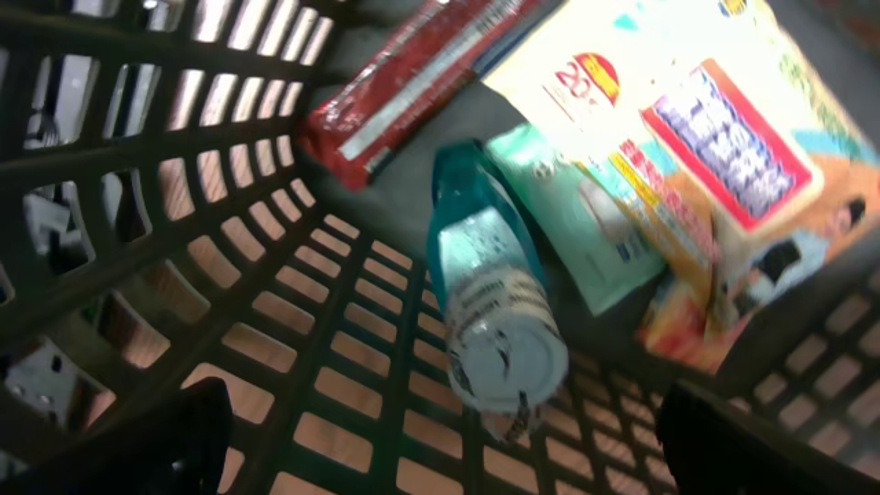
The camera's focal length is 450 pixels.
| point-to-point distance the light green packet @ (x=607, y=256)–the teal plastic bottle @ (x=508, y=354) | 17.0 cm. |
